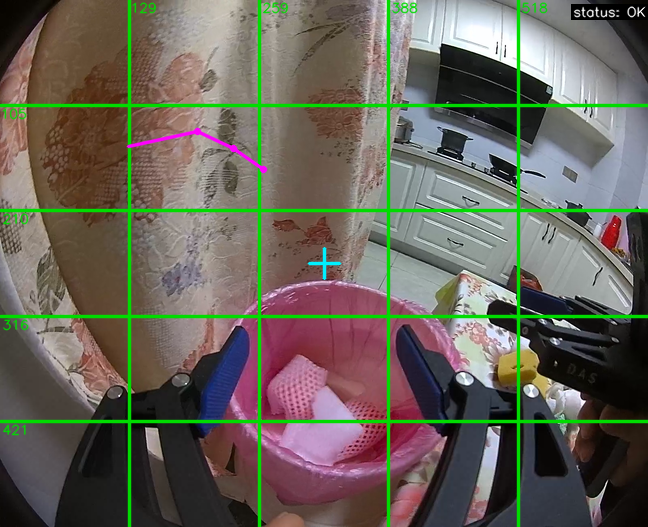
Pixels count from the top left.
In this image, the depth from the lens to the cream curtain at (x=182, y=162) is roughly 11.1cm.
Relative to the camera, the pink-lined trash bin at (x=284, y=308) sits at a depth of 29.7cm.
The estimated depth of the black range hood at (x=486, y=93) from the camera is 123.9cm.
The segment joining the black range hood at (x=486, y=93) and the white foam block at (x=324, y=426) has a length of 218.5cm.
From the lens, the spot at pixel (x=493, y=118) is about 136.3cm away.
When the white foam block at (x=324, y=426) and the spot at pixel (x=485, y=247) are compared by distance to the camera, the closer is the white foam block at (x=324, y=426).
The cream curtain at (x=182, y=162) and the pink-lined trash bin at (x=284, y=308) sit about 21.6cm from each other.
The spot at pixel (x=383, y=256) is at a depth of 178.2cm.
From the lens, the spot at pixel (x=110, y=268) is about 9.4cm away.
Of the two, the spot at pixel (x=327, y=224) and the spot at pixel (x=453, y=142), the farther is the spot at pixel (x=453, y=142).
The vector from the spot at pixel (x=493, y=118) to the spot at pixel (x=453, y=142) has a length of 48.9cm.
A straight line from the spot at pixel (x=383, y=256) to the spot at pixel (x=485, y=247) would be 76.8cm long.
